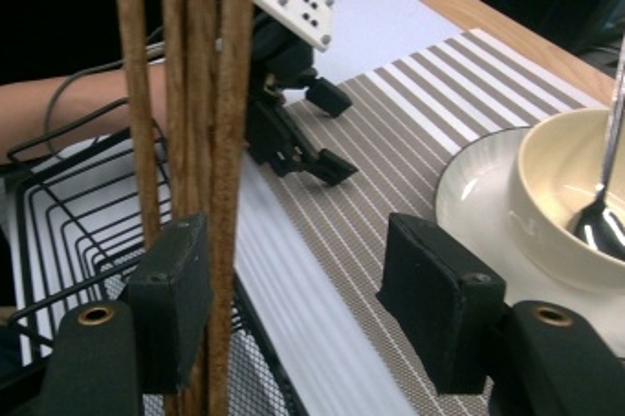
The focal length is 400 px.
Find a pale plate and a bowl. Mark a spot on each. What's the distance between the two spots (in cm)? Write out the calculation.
Pale plate: pixel (471, 204), depth ≈ 30.0 cm
Bowl: pixel (556, 173), depth ≈ 28.4 cm
Difference in the image plane ≈ 5.7 cm
Depth difference = 30.0 - 28.4 = 1.6 cm
Total distance = √(difference in the image plane² + depth difference²) = √(5.7² + 1.6²) = 5.9 cm
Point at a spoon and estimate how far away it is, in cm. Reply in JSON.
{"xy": [598, 228], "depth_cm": 23.9}
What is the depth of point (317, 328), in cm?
27.0
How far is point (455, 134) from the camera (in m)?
0.354
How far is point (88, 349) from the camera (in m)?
0.061
